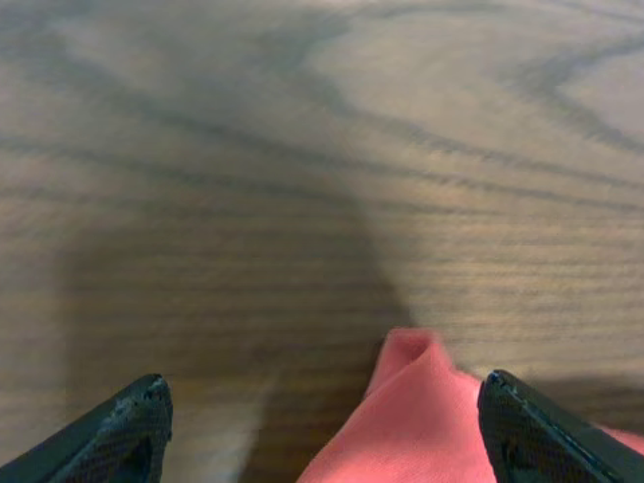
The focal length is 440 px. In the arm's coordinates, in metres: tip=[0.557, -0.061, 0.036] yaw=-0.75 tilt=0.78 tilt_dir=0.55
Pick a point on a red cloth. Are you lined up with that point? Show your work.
Red cloth: at (408, 438)
Going straight down, the gripper lands at: (288, 388)
Error right in the picture: about 0.035 m
Error up in the picture: about -0.014 m
Picture right, in the arm's axes = (cos(yaw), sin(yaw)) = (cos(-0.75), sin(-0.75)) = (0.732, -0.682)
Picture up, in the arm's axes = (-sin(yaw), cos(yaw)) = (0.682, 0.732)
Move = error right * picture right + error up * picture up = 0.035 * (0.732, -0.682) + (-0.014) * (0.682, 0.732) = (0.016, -0.034) m
Goal = tip + move = (0.557, -0.061) + (0.016, -0.034) = (0.573, -0.095) m
Length of the move = sqrt(0.016^2 + (-0.034)^2) = 0.038 m
Lined up (within 0.02 m)? 0.038 >= 0.02, so no
